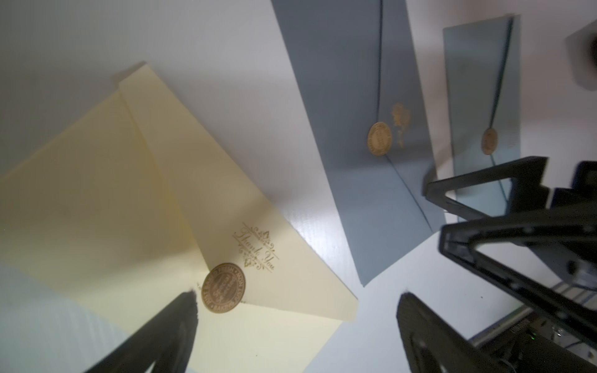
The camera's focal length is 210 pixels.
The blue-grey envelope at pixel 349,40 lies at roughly 15 cm from the camera.
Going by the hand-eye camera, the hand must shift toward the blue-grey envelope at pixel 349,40 up.
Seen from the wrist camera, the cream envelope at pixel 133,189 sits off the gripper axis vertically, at 3 cm up.
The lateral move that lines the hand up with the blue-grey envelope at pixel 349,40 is 4 cm to the right.
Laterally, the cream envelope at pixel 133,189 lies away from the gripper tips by 9 cm to the left.
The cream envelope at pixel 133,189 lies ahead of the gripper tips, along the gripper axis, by 4 cm.
